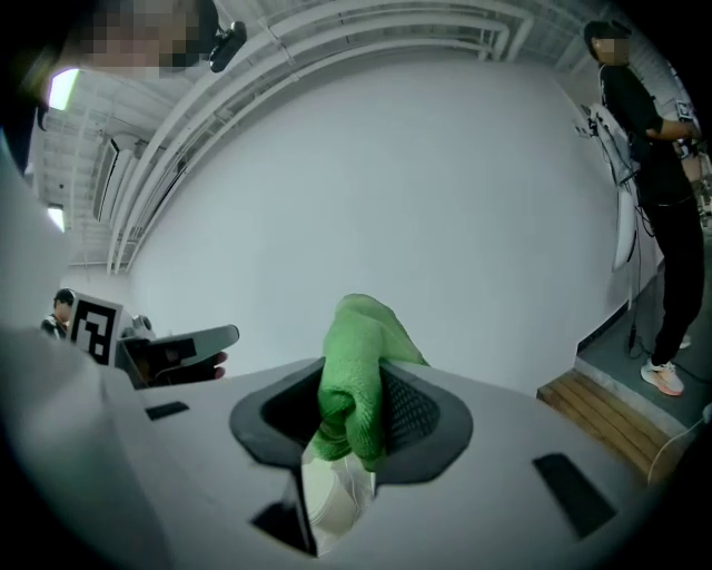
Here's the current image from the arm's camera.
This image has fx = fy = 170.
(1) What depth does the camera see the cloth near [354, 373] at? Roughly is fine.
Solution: 8 centimeters
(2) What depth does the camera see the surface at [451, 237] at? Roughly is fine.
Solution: 69 centimeters
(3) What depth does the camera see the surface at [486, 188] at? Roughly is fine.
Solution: 63 centimeters
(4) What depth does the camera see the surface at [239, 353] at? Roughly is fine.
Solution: 101 centimeters
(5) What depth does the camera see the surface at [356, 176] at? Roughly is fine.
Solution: 77 centimeters
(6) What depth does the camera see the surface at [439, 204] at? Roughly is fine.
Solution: 69 centimeters
